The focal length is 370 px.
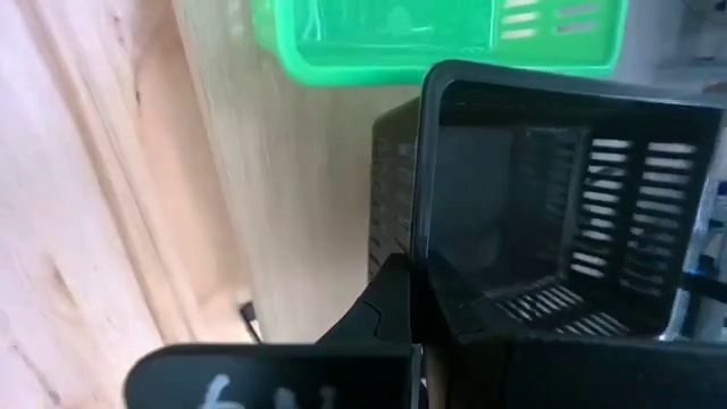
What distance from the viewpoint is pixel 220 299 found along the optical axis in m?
0.200

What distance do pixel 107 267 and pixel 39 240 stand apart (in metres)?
0.027

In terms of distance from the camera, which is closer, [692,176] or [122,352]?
[692,176]

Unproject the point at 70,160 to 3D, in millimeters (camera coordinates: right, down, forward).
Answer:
(-119, -19, 148)

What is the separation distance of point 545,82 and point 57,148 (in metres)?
0.178

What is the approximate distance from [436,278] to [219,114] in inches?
4.29

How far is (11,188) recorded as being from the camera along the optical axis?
14.0 cm

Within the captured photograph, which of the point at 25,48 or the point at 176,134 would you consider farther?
the point at 176,134

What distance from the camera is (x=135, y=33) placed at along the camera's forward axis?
14.9cm

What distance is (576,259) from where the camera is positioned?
18.8 cm

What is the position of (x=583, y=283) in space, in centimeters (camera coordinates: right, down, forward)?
(11.0, 3.9, 18.3)

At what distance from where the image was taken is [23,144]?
0.453 feet

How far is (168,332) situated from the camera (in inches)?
7.42

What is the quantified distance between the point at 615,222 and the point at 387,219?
0.122 meters

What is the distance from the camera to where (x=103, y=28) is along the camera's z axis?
0.143 m

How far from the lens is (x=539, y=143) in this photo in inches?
7.08

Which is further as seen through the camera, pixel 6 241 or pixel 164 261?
pixel 164 261
